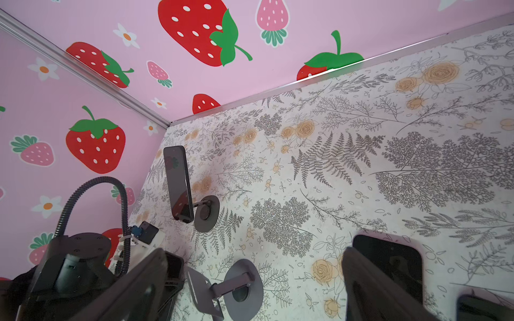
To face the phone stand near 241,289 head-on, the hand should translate 2 cm left and 24 cm down.
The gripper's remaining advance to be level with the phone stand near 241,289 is 12 cm.
